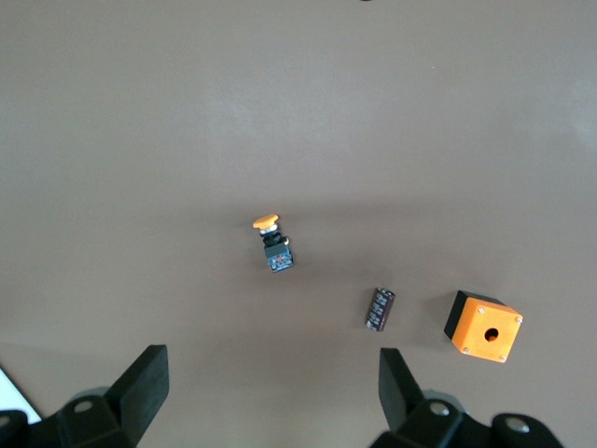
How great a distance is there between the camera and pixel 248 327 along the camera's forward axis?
0.58 m

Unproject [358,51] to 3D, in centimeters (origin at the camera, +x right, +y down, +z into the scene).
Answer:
(8.1, -24.4, 50.4)

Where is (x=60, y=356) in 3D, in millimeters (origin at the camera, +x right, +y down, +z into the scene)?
(-394, 214, 585)

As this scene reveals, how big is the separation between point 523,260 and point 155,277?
581mm

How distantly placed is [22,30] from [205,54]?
0.820 ft

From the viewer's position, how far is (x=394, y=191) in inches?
21.38

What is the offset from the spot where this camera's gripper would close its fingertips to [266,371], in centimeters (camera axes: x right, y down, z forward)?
(-4.6, 18.3, 43.3)

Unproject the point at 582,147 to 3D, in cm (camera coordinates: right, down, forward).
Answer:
(42.2, -11.6, 53.5)

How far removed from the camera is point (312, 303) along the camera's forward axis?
0.58m

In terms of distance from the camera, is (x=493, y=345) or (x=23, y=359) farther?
(x=23, y=359)

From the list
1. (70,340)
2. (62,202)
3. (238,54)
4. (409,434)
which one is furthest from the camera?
(70,340)

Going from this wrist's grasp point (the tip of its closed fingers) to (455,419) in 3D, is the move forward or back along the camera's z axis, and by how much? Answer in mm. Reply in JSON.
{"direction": "back", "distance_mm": 63}

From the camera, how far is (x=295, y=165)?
1.749 feet

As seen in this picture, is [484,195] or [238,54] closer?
[238,54]

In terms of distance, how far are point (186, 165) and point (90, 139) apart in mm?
143

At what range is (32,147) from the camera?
0.52 metres

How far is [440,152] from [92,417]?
1.746 ft

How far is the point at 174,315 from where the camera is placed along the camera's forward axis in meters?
0.57

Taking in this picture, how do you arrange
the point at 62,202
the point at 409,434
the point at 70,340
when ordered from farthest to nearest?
the point at 70,340 → the point at 62,202 → the point at 409,434

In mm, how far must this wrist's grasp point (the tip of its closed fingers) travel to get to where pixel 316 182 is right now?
396

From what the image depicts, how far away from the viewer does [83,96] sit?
510mm

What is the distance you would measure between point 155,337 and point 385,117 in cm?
49.6

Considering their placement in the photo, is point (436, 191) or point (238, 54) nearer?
point (238, 54)

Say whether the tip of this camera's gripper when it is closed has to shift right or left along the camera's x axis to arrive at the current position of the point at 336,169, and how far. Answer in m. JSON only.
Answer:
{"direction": "right", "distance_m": 0.063}

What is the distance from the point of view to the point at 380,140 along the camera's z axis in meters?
0.53

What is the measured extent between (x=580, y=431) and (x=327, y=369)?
18.27 inches

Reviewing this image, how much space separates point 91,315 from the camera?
573 mm
